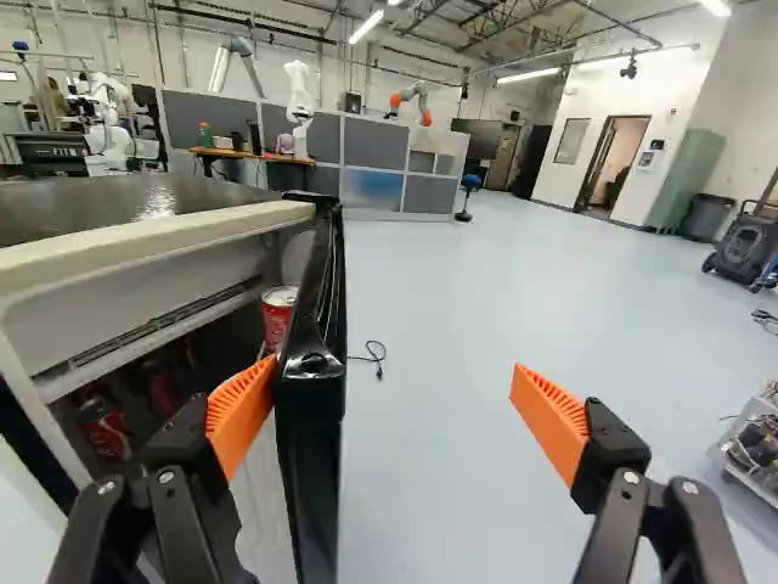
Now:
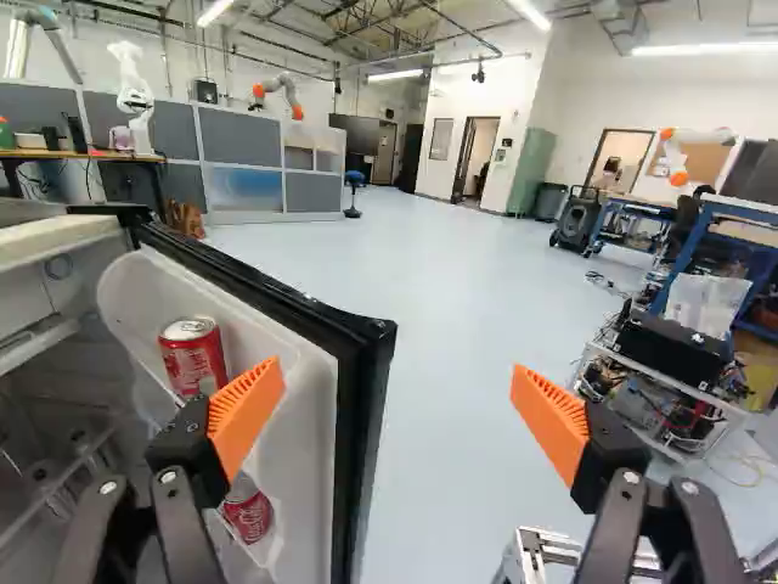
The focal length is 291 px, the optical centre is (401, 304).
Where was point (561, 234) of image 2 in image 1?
[720, 259]
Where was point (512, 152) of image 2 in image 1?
[662, 156]
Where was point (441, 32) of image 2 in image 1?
[587, 26]
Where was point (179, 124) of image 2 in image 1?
[327, 132]
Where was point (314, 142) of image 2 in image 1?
[437, 147]
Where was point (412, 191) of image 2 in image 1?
[528, 197]
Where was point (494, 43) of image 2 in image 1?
[652, 34]
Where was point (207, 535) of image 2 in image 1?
on the gripper
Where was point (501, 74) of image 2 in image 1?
[657, 68]
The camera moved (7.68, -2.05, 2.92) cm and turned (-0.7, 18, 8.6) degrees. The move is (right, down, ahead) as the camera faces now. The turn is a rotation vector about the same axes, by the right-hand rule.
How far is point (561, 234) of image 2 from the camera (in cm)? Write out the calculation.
Match in image 1: (720, 259)
Lens distortion: too large to triangulate
Estimated depth ≈ 441.6 cm
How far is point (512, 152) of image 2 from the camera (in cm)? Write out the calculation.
Match in image 1: (662, 156)
Lens distortion: small
With the camera's turn undone = (662, 156) rotated by (0.7, -18, -8.6) degrees = (512, 153)
Shift in y = 153 - 152 = 1 px, too small to triangulate
Estimated depth ≈ 611.9 cm
